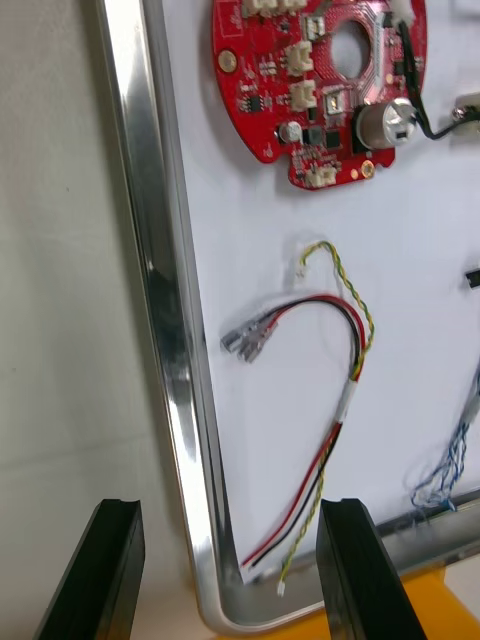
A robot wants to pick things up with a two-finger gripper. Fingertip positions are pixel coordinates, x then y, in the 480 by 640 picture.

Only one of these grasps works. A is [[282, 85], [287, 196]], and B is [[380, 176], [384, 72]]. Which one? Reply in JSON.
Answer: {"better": "B", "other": "misses"}

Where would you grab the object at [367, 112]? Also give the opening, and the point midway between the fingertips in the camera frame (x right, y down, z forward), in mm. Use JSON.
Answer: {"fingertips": [[378, 177], [383, 71]], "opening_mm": 38, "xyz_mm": [58, -76, 153]}

